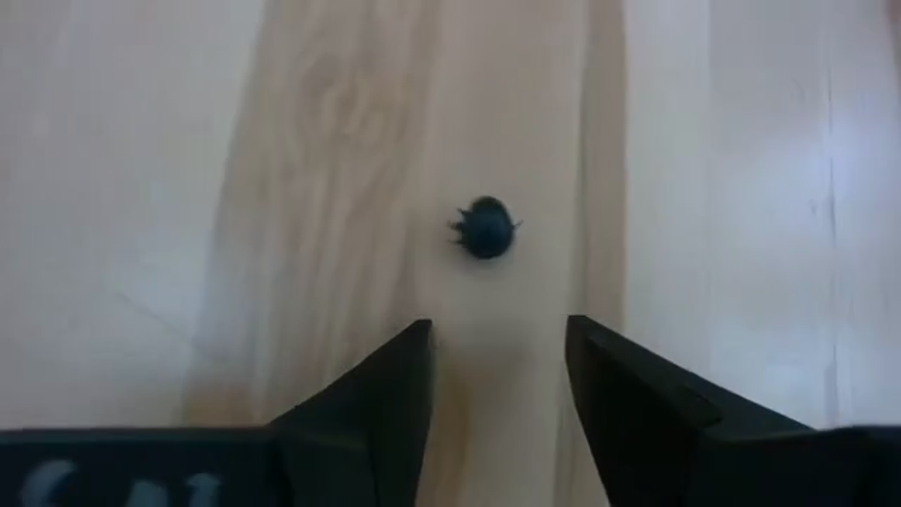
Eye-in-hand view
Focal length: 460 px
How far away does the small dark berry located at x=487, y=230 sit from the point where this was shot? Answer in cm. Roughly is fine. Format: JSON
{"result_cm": 12}
